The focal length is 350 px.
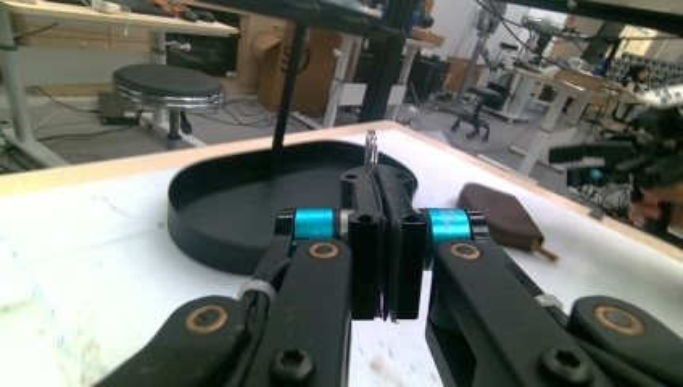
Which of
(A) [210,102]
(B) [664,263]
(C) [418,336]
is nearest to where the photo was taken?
(C) [418,336]

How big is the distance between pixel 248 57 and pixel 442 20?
229.9 centimetres

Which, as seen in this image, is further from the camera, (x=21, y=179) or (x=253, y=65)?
(x=253, y=65)

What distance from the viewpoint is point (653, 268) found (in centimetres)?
44.5

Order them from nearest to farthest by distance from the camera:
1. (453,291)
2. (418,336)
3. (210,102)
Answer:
(453,291), (418,336), (210,102)

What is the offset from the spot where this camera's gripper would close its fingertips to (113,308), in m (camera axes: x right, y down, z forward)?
(-0.149, 0.065, 0.099)

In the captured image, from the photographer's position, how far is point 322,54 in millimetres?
2519

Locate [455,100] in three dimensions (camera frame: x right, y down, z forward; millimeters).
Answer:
(1326, -1056, 4017)

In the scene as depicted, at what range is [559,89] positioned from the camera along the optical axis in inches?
89.28

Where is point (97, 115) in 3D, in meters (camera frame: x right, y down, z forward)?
(-1.336, -0.424, 1.904)

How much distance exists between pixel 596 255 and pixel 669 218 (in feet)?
0.274

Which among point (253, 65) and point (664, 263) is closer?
point (664, 263)

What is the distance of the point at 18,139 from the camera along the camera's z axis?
1.380m

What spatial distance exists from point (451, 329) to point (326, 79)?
268.0 centimetres

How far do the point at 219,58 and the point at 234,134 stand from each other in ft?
2.814

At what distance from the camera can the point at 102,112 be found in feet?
6.035

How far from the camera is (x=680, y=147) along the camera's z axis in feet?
1.190

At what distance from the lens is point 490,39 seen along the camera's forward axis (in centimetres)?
405.1

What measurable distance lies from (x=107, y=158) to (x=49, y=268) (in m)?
1.573

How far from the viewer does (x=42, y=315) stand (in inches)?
7.80

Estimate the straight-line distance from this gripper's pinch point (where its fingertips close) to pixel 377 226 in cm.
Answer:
3.0

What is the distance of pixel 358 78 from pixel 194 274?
2408 mm

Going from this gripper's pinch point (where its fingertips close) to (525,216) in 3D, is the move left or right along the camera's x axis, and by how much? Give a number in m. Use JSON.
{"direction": "right", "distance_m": 0.213}

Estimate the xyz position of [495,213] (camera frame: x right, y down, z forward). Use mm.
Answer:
(181, 25, 407)

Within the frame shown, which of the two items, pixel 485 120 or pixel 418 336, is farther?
pixel 485 120

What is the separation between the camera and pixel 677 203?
385mm

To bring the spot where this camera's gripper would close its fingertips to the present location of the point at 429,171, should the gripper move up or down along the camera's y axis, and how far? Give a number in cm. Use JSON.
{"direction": "up", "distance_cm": 4.0}
